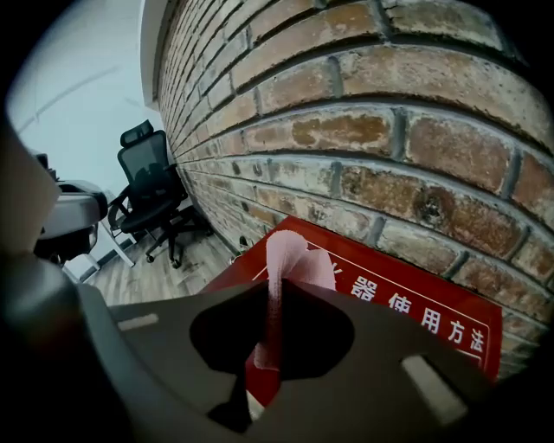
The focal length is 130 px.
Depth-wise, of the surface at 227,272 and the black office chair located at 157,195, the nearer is the surface at 227,272.
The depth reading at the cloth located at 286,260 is 10.9 cm.
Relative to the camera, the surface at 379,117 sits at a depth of 8.3 cm.
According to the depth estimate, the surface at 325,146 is 13.7 cm from the camera.
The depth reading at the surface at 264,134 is 19.0 cm.
